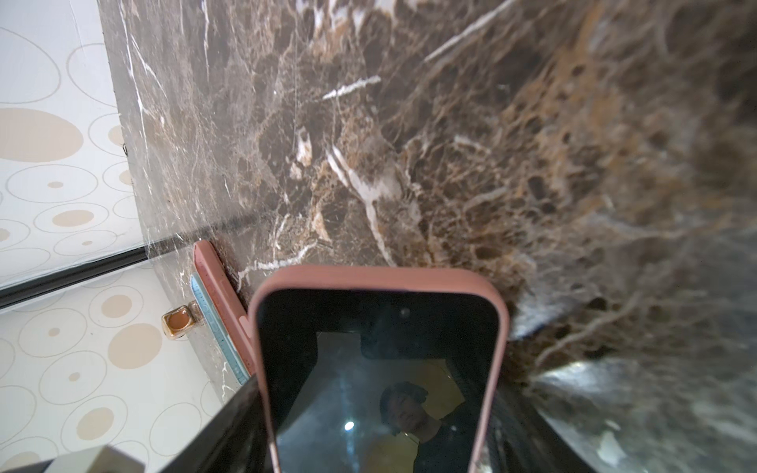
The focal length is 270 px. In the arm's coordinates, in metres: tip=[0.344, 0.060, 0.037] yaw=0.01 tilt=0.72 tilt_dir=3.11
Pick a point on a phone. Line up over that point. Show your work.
Phone: at (379, 345)
Where the gripper would land: (375, 384)
Offset right in the image ≈ 0.005 m
Offset up in the image ≈ 0.025 m
Image right, in the arm's axes = (cos(yaw), sin(yaw)) = (cos(0.01), sin(0.01)) = (1.000, 0.010)
Image up, in the arm's axes = (-sin(yaw), cos(yaw)) = (-0.010, 1.000)
Move = offset right × image right + offset up × image up = 0.005 × (1.000, 0.010) + 0.025 × (-0.010, 1.000) = (0.005, 0.025) m
New position = tip + move = (0.344, 0.060) + (0.005, 0.025) = (0.349, 0.085) m
Distance to move = √(0.005² + 0.025²) = 0.025 m
Already lined up (within 0.02 m)? 0.025 ≥ 0.02, so no
